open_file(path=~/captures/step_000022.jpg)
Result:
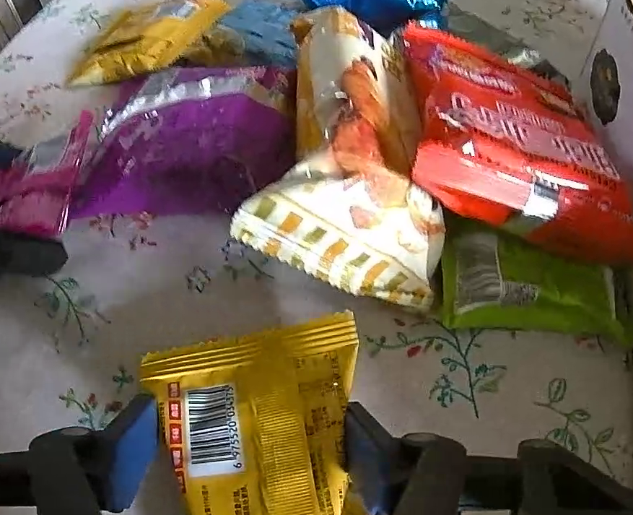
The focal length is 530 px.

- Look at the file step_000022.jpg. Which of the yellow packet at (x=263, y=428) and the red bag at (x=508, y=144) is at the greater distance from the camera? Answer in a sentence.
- Of the yellow packet at (x=263, y=428) and the red bag at (x=508, y=144), the more distant from the viewpoint is the red bag.
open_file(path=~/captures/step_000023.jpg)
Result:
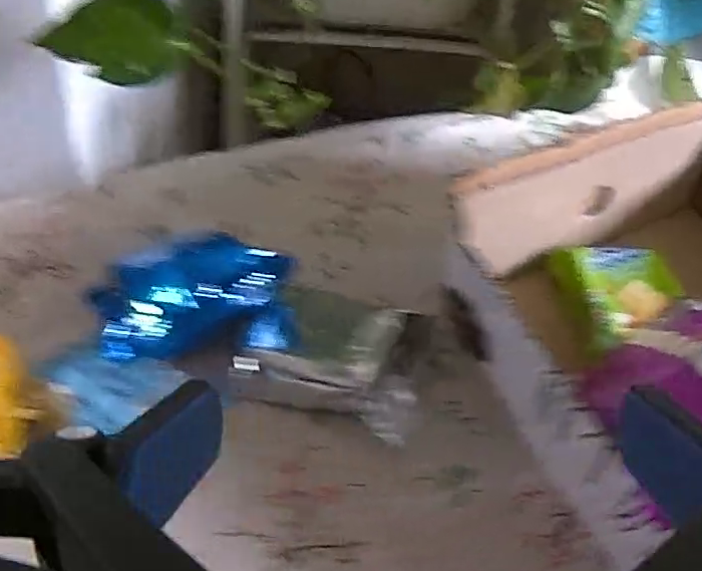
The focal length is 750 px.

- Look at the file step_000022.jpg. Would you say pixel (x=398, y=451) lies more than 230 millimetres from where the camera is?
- No
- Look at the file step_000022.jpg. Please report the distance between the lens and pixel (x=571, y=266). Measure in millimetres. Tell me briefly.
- The camera is separated from pixel (x=571, y=266) by 176 millimetres.
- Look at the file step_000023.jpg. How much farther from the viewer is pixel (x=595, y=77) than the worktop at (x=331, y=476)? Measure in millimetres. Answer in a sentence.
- The depth of pixel (x=595, y=77) exceeds that of the worktop at (x=331, y=476) by 134 millimetres.
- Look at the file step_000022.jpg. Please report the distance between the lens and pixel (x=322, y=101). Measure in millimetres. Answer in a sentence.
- From where the picture was taken, pixel (x=322, y=101) is about 171 millimetres away.
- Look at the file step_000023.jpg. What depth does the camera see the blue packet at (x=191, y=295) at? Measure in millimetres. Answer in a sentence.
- Along the camera's viewing axis, the blue packet at (x=191, y=295) is 328 millimetres out.
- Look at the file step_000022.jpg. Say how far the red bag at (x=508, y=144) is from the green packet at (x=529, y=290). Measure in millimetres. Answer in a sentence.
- The distance of the red bag at (x=508, y=144) from the green packet at (x=529, y=290) is about 49 millimetres.
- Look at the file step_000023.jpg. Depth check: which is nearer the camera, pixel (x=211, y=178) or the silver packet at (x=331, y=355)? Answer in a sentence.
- Of pixel (x=211, y=178) and the silver packet at (x=331, y=355), the camera is closer to the silver packet at (x=331, y=355).
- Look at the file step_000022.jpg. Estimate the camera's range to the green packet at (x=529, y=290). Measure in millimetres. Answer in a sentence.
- From where the picture was taken, the green packet at (x=529, y=290) is about 171 millimetres away.
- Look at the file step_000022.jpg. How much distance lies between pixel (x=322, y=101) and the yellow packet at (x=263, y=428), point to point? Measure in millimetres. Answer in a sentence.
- The 3D distance between pixel (x=322, y=101) and the yellow packet at (x=263, y=428) comes to 104 millimetres.
